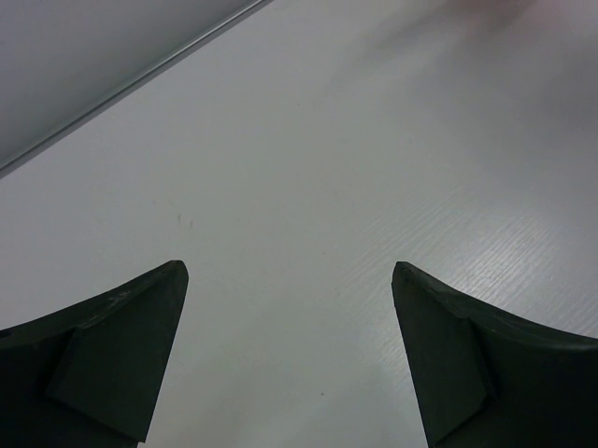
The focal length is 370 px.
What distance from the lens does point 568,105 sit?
343mm

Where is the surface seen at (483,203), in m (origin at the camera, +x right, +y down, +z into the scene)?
(0.158, -0.022, 0.315)

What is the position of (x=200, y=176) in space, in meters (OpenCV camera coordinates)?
(-0.107, -0.055, 0.385)

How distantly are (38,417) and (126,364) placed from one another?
0.031 m

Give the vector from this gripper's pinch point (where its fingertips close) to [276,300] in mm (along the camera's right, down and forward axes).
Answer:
(-16, 44, 161)

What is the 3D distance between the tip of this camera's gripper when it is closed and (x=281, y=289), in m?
0.168

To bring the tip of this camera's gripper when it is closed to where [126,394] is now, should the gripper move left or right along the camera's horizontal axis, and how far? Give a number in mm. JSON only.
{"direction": "left", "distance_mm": 43}

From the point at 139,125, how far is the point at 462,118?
1.195 feet

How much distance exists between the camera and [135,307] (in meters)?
0.106

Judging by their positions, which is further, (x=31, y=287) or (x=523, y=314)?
(x=31, y=287)

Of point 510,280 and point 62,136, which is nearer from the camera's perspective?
point 510,280

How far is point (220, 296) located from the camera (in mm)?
321

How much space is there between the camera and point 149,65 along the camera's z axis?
0.508 meters

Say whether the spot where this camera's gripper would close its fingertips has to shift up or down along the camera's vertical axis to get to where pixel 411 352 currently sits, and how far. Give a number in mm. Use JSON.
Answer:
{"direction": "down", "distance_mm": 26}

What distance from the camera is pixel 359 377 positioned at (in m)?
0.271

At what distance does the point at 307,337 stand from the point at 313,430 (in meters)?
0.066

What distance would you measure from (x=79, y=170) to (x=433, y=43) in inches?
17.07

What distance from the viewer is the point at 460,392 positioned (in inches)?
3.46

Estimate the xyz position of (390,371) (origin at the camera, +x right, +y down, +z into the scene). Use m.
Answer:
(0.066, 0.105, 0.269)

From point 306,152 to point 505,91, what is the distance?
209 millimetres

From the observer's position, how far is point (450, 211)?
1.041ft

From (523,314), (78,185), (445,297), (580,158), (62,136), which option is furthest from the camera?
(62,136)

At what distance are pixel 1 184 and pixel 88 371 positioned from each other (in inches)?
18.98

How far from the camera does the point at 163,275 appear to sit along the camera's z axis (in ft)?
0.420

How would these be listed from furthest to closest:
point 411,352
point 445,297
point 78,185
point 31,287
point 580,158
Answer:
1. point 78,185
2. point 31,287
3. point 580,158
4. point 411,352
5. point 445,297

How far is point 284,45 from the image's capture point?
1.497 ft

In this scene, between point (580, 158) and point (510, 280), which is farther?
point (580, 158)
